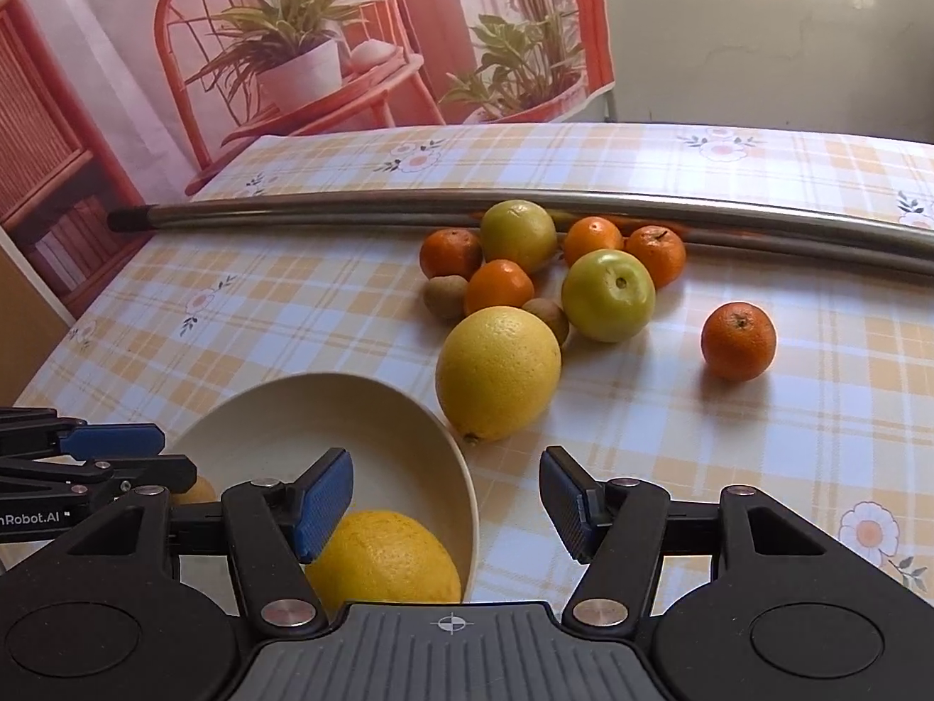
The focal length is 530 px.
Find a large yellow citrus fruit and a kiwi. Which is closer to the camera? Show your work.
Large yellow citrus fruit: at (499, 363), depth ≈ 22.3 cm
Kiwi: at (443, 293), depth ≈ 30.7 cm
Comparison: 22.3 < 30.7
Closer to the camera: large yellow citrus fruit
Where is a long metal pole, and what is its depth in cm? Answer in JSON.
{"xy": [798, 232], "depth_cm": 25.2}
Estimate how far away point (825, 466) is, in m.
0.185
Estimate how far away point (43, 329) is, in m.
1.009
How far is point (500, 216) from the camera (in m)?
0.305
